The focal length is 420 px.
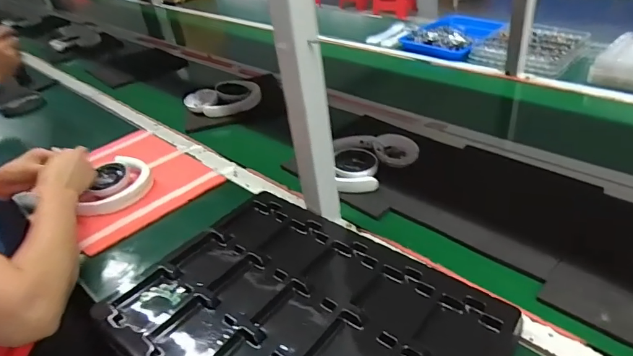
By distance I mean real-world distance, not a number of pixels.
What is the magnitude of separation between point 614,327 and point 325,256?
1.223 feet

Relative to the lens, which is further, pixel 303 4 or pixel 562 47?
pixel 562 47

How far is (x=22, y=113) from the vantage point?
1252mm

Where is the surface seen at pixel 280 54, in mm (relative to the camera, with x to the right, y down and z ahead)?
(-45, -160, 547)

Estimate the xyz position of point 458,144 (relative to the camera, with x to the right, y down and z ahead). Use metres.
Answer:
(0.282, -0.066, 0.804)

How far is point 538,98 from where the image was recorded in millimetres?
1081

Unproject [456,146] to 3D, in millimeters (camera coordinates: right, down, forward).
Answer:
(276, -62, 799)

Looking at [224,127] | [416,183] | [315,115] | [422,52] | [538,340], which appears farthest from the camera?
[422,52]

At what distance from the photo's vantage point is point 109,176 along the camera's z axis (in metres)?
0.836

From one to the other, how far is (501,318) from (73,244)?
2.184ft

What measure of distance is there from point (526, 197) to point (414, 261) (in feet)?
1.136

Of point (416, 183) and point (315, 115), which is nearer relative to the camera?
point (315, 115)

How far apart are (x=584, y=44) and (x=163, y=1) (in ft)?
6.643

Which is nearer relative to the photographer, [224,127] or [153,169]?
[153,169]

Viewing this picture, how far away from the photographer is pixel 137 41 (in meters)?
1.768

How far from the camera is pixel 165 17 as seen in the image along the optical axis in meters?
2.349

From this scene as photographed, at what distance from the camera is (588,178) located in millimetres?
719

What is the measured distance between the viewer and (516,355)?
1.505 feet

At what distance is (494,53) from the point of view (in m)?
1.191

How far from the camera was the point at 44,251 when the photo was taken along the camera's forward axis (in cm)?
67.1

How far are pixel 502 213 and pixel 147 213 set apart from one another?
654 mm

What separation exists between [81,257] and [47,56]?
1.328 meters

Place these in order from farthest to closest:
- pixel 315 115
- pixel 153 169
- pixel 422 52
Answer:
pixel 422 52 → pixel 153 169 → pixel 315 115
